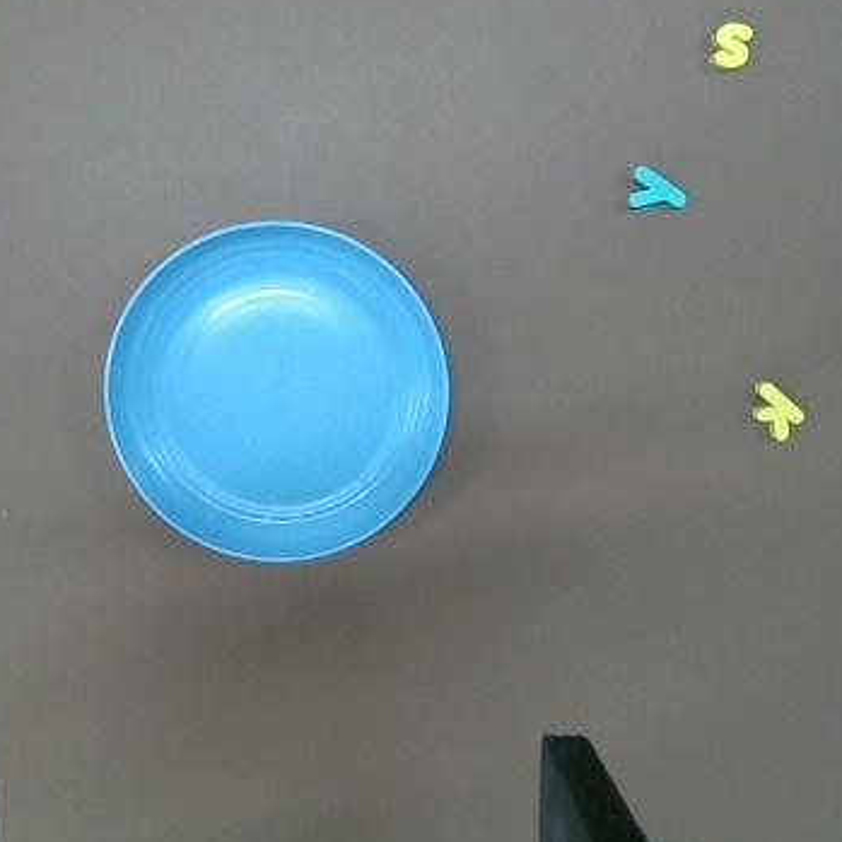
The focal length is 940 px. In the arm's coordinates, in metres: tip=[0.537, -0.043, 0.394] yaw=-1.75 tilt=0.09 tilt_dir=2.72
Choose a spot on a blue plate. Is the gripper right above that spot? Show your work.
Blue plate: pixel (278, 363)
Going straight down, the gripper lands at: (323, 391)
Gap right in the image ≈ -0.026 m
Gap up in the image ≈ 0.017 m
Image right, in the arm's axes = (cos(yaw), sin(yaw)) = (cos(-1.75), sin(-1.75)) = (-0.178, -0.984)
Image up, in the arm's axes = (-sin(yaw), cos(yaw)) = (0.984, -0.178)
Move = gap right × image right + gap up × image up = -0.026 × (-0.178, -0.984) + 0.017 × (0.984, -0.178) = (0.021, 0.023) m
Goal = tip + move = (0.537, -0.043) + (0.021, 0.023) = (0.558, -0.020) m
Distance to move = √(0.021² + 0.023²) = 0.031 m
Lined up (within 0.02 m)? 0.031 ≥ 0.02, so no
